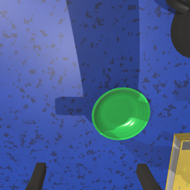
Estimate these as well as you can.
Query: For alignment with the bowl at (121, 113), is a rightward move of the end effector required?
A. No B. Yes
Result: B
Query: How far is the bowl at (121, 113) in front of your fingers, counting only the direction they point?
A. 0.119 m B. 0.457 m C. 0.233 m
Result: A
